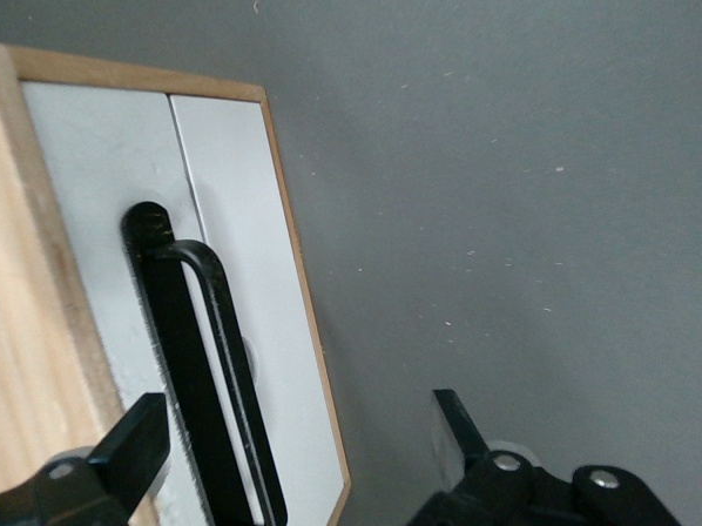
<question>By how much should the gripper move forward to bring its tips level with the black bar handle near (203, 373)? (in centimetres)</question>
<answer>Roughly 6.5 cm</answer>
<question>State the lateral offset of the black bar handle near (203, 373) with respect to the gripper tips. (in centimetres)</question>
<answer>Left 5.4 cm</answer>
